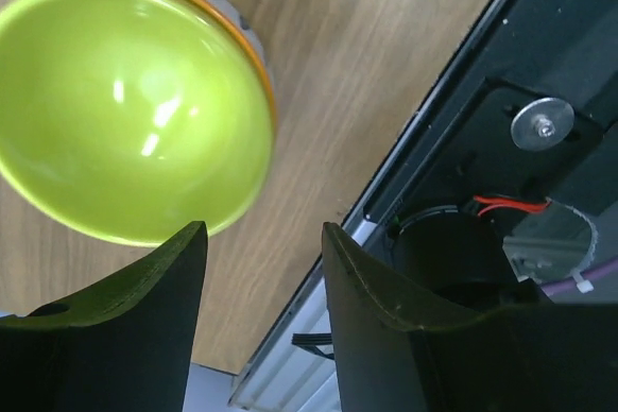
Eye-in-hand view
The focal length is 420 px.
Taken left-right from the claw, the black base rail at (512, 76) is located 4.7 in to the right.
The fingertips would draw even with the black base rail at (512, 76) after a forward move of 3.4 in.
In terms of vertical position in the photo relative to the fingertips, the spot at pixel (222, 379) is further down.
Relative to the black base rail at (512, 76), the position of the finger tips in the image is lower.
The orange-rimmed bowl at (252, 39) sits 2.8 in from the gripper's fingertips.
